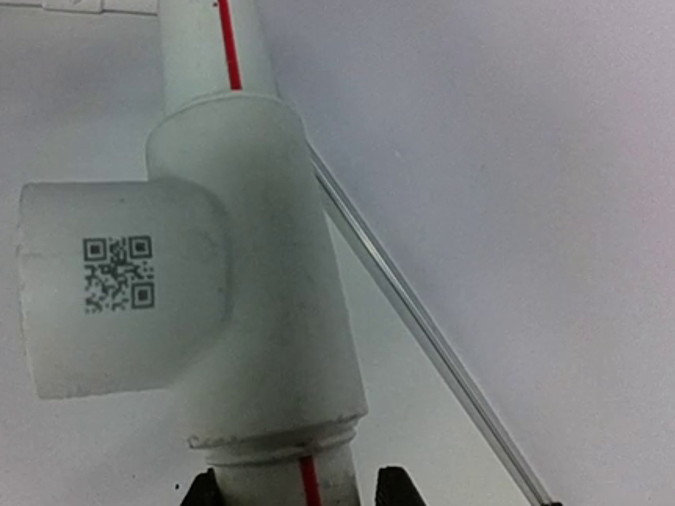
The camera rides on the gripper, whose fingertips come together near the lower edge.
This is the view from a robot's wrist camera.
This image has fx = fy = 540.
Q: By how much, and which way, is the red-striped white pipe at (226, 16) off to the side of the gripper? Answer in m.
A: 0.020 meters to the left
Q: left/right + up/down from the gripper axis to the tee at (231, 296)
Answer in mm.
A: 14 millimeters to the left, then 38 millimeters up
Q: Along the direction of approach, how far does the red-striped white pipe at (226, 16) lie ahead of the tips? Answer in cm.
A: roughly 5.9 centimeters
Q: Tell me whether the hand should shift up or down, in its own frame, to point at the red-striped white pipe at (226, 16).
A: up
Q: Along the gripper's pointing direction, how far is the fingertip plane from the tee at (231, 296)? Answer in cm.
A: roughly 1.1 centimeters
